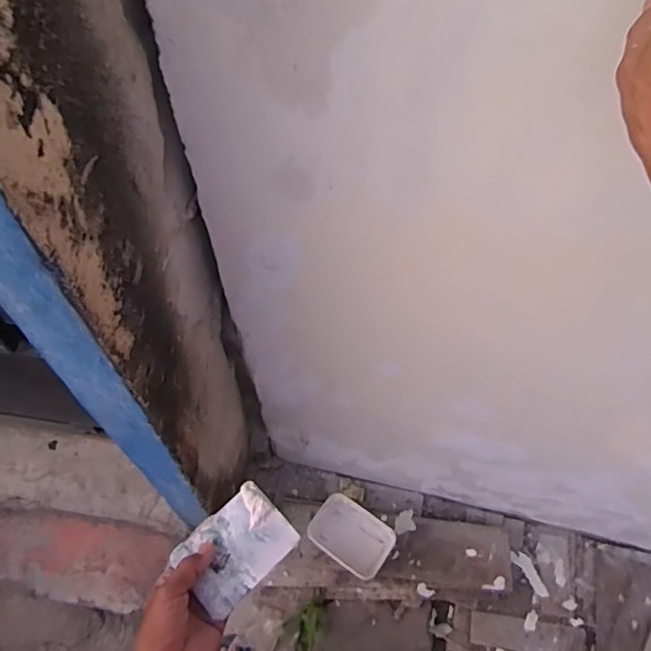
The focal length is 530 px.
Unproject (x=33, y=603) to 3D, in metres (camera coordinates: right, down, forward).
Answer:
(-0.781, 0.744, 1.405)

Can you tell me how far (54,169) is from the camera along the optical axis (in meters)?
0.438

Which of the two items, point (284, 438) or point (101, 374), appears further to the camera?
point (284, 438)

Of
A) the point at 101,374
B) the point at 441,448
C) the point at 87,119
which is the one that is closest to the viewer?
the point at 87,119

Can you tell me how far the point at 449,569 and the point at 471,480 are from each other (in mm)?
247

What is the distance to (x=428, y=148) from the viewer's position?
59.1 centimetres

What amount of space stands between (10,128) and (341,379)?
30.57 inches

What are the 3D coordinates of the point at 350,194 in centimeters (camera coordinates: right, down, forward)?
(3.0, -15.7, 64.6)

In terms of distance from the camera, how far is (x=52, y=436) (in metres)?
1.522

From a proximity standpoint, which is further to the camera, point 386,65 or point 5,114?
point 386,65

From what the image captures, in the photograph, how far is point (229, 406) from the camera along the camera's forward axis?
110.4 centimetres

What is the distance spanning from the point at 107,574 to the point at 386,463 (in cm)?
79.9

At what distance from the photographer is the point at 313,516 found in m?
1.399

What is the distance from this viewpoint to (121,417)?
0.712 meters

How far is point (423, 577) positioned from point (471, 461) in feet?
1.149

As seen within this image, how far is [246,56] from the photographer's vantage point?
1.710 ft

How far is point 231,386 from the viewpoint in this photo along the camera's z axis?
1093mm

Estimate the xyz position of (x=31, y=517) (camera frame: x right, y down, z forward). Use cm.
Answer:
(-82.3, 53.9, 147.8)

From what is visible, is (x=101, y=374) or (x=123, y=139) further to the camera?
(x=101, y=374)

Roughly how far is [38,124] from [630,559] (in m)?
1.560

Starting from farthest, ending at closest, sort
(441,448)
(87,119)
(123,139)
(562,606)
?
(562,606) > (441,448) > (123,139) > (87,119)

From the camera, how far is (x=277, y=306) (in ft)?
2.796

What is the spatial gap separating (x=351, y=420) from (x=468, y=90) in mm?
822
